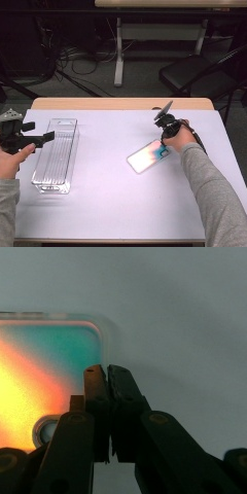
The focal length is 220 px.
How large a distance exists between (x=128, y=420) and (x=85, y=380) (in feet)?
0.07

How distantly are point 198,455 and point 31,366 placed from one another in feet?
0.29

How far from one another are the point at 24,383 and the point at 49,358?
19 millimetres

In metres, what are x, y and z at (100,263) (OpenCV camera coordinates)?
(-0.012, -0.055, 0.114)

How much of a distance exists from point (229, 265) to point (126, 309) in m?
0.06

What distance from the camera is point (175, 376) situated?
12.4 centimetres

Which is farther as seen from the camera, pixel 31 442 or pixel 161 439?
pixel 31 442

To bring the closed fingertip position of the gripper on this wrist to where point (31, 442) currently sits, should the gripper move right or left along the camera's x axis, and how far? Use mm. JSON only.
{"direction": "left", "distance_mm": 37}

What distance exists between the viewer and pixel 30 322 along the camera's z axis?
0.361 feet

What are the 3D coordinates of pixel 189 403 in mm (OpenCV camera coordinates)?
(34, 18, 126)

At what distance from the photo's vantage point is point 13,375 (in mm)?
110

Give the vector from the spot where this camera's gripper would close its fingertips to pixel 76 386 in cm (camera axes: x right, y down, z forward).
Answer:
(-1.4, 0.2, 0.3)

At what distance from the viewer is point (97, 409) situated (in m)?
0.07

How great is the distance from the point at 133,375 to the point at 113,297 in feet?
0.14

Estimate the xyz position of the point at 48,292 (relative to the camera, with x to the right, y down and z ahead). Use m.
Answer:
(-0.039, -0.040, 0.111)

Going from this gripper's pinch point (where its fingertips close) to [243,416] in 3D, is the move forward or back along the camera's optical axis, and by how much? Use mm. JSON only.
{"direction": "forward", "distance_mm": 19}

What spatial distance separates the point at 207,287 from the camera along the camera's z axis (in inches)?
4.88

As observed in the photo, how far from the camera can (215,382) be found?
0.419 ft

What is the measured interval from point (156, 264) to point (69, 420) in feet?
0.31

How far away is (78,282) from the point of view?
4.46 inches

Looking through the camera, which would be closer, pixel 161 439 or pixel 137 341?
pixel 161 439

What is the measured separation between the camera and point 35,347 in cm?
11.1

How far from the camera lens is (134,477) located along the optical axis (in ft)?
0.40

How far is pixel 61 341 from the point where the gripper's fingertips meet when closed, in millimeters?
31

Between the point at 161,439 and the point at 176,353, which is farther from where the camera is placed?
the point at 176,353
